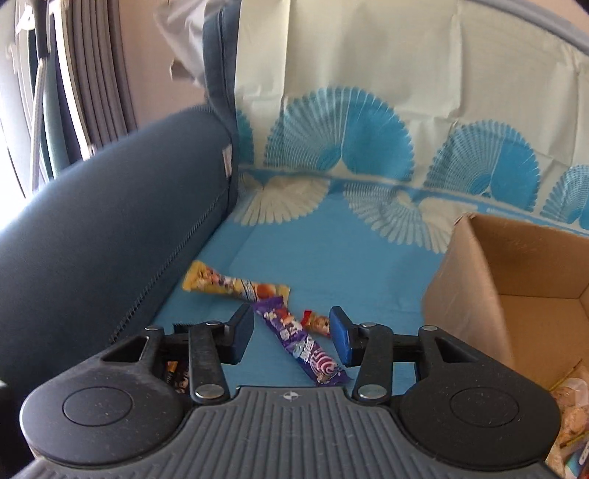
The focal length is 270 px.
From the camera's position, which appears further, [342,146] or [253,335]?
[342,146]

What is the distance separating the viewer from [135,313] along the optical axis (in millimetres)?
267

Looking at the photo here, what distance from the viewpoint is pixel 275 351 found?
0.26 m

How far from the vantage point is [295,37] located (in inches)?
14.90

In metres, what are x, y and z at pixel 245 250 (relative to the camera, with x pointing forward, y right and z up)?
(0.384, -0.063, -0.005)

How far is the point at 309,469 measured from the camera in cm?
3.5

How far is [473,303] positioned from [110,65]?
38.62 inches

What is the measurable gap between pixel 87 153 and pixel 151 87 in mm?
310

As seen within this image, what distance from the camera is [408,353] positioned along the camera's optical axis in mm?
83

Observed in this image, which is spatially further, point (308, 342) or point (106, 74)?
point (106, 74)

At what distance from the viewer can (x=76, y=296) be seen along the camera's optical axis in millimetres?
186

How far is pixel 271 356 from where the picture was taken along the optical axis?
10.15 inches

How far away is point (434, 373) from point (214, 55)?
1.832ft

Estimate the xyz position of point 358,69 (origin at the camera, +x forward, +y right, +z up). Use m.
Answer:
(0.388, 0.114, 0.301)

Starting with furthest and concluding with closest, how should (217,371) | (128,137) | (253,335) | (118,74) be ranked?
(118,74) > (128,137) > (253,335) > (217,371)

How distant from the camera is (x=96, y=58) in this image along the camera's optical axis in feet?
1.62

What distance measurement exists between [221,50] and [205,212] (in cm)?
31.4

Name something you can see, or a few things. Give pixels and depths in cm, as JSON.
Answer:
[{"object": "purple snack stick", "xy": [302, 346], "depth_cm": 24.5}, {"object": "small red-and-orange wrapper", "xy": [316, 322], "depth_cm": 27.4}, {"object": "yellow snack stick", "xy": [235, 285], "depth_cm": 28.7}, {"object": "open cardboard box", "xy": [478, 279], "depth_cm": 16.3}]
